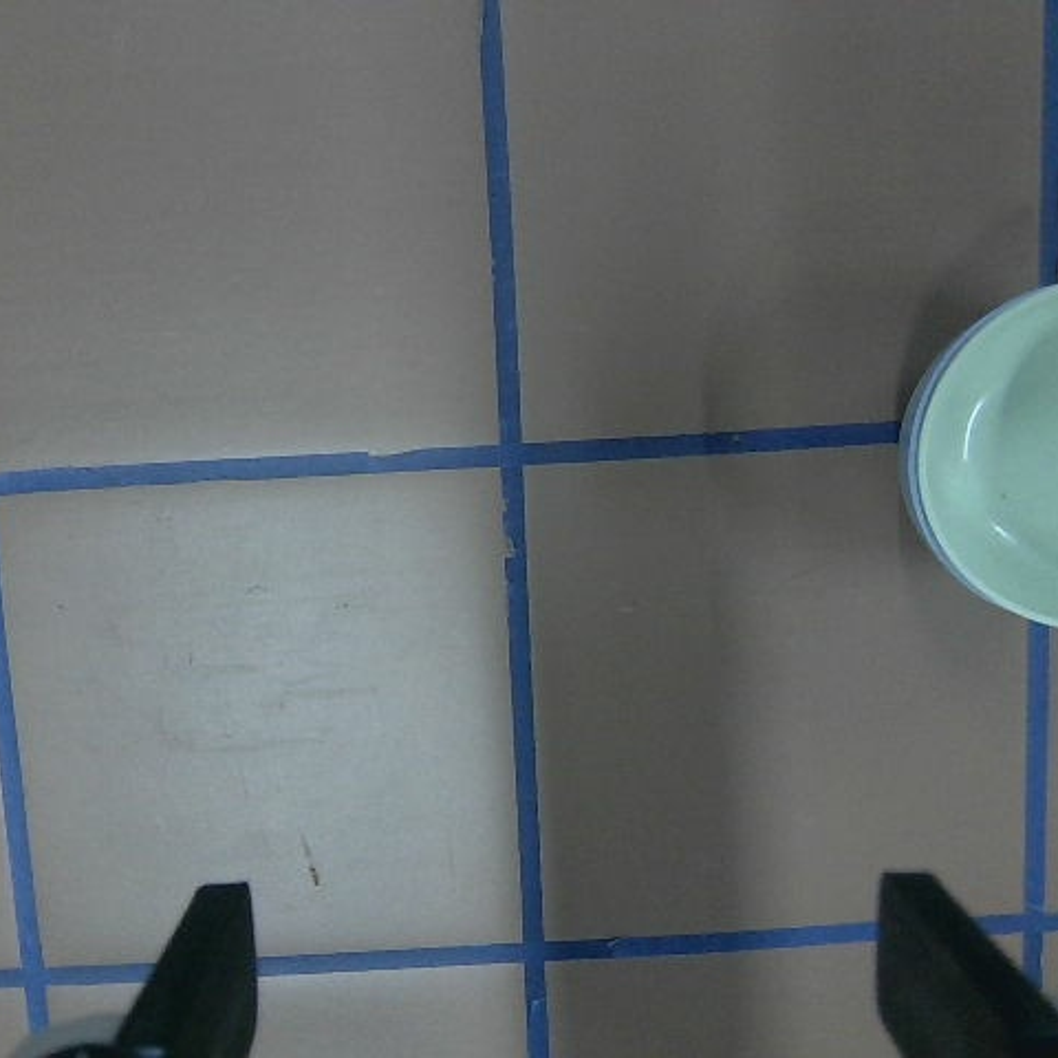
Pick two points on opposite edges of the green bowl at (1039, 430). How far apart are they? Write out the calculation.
Actual size ≈ 13.1 cm
Opposite edges: (1040, 292), (1040, 620)
Size in the image = 620 − 292 = 328 px
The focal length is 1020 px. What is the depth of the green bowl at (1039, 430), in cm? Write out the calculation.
Depth = focal length × actual size / size in the image = 1020 × 13.1 / 328 = 40.7 cm
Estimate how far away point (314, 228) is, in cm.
44.8
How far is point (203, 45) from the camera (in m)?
0.44
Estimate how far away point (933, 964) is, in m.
0.13
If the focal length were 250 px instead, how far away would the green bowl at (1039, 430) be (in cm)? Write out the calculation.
Depth = focal length × actual size / size in the image = 250 × 13.1 / 328 = 10.0 cm
